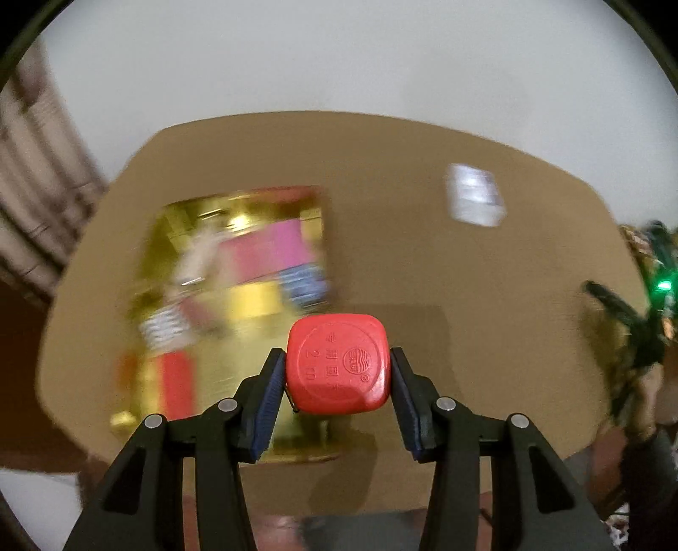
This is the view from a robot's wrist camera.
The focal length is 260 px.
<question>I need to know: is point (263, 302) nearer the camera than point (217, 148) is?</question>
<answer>yes</answer>
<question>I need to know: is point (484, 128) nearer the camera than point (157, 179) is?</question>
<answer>no</answer>
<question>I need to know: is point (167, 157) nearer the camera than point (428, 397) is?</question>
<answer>no</answer>
